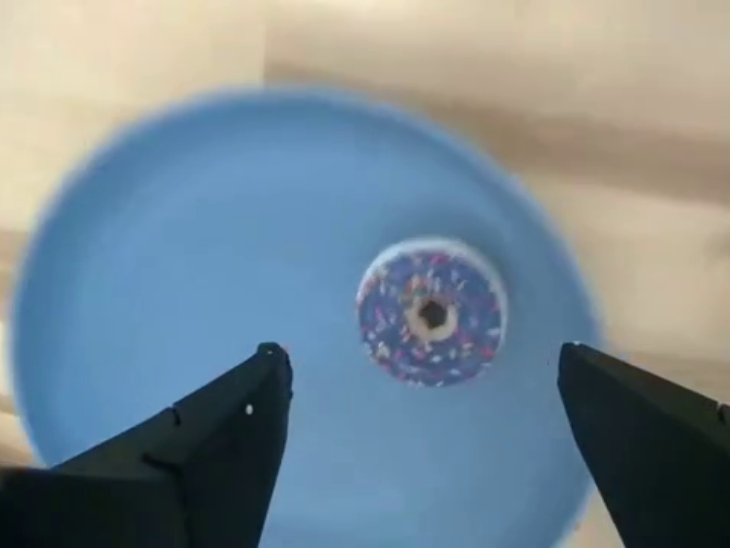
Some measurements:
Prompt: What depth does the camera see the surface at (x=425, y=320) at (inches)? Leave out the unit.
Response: 6.3

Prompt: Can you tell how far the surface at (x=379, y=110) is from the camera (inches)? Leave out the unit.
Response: 5.5

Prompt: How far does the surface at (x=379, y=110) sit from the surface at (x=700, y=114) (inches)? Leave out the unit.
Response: 4.1

